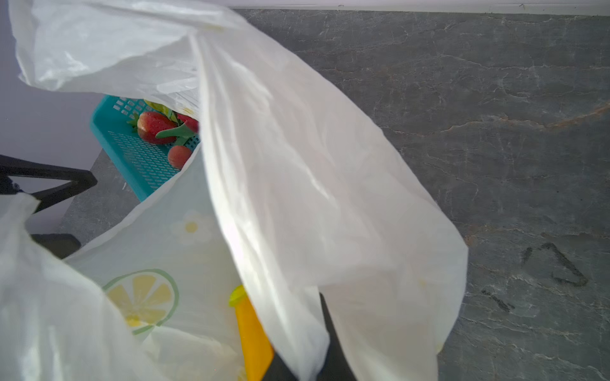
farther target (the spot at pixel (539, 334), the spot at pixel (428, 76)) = the spot at pixel (428, 76)
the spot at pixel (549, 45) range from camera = 27.2 cm
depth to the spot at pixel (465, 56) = 30.4 cm
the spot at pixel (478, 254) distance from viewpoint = 23.9 cm
